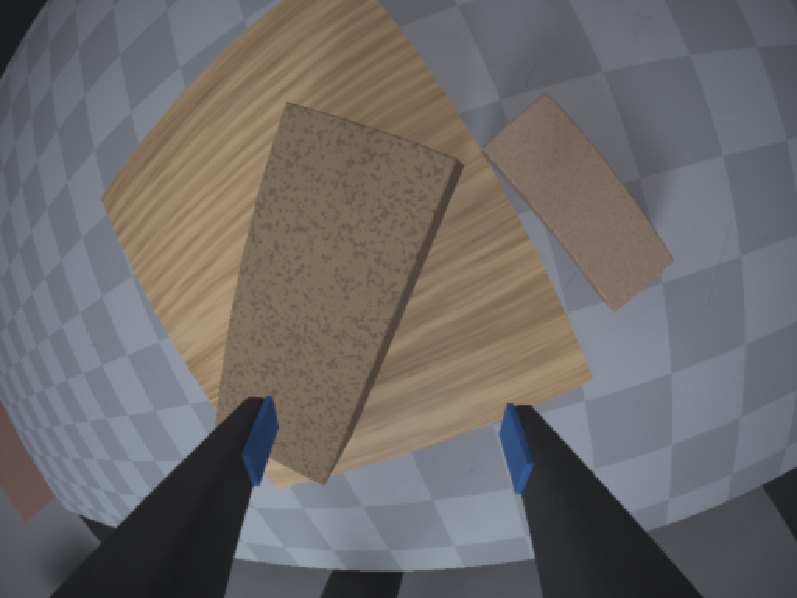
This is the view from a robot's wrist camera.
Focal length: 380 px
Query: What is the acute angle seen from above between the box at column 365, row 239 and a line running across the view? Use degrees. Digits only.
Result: 69
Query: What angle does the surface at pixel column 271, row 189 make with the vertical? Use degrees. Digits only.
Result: 90
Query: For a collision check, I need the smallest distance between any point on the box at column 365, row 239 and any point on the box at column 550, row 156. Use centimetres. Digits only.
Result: 1.1
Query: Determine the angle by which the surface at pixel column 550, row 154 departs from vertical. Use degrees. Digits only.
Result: 90
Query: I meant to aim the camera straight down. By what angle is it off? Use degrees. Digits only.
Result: 21
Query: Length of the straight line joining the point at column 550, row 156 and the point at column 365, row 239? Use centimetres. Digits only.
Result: 8.7
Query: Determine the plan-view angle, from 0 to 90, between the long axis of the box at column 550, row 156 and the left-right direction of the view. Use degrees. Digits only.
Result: 46
